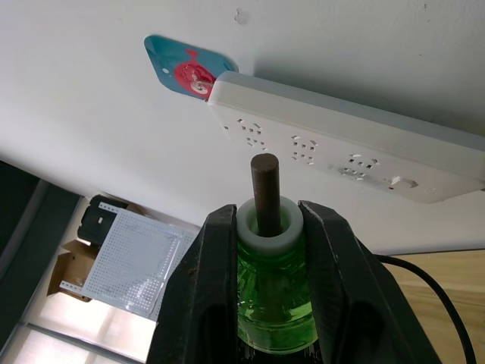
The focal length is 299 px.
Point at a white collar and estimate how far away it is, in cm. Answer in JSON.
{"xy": [270, 244], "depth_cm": 8.4}
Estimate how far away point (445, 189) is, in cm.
18.0
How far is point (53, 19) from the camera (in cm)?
24.2
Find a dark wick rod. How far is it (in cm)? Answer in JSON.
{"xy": [264, 186], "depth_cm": 8.1}
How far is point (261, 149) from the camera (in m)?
0.239
